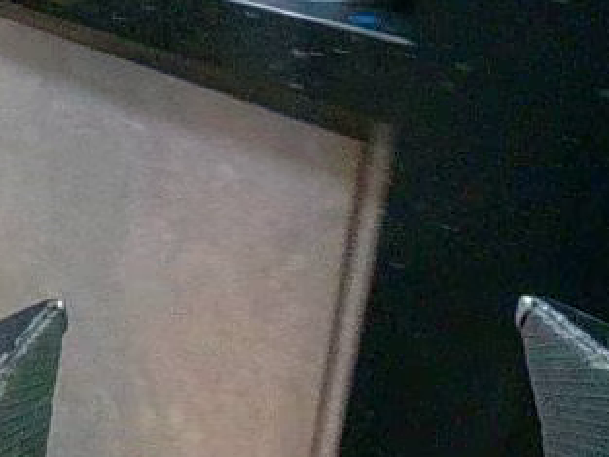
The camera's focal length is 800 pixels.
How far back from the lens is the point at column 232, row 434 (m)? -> Around 0.621 metres
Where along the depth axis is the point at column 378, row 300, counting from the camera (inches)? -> Around 16.4 inches
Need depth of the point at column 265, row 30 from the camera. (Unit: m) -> Around 0.422 metres
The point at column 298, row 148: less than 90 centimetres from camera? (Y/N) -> Y
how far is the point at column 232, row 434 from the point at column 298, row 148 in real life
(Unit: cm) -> Around 25.7 centimetres
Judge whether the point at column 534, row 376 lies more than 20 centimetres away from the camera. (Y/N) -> N
